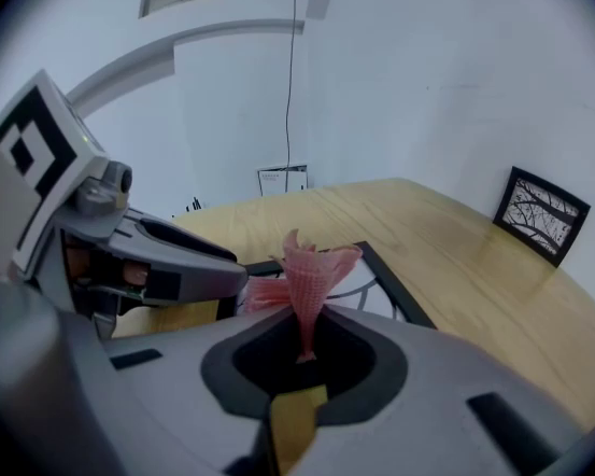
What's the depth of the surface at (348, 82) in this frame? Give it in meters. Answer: 0.460 meters.
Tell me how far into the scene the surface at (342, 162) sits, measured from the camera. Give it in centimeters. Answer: 69.7 centimeters.
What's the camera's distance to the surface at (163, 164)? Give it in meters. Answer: 0.735 meters.
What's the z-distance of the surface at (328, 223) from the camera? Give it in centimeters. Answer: 23.2 centimeters.
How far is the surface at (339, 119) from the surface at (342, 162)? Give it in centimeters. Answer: 20.2 centimeters.
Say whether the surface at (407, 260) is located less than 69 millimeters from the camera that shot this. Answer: No.
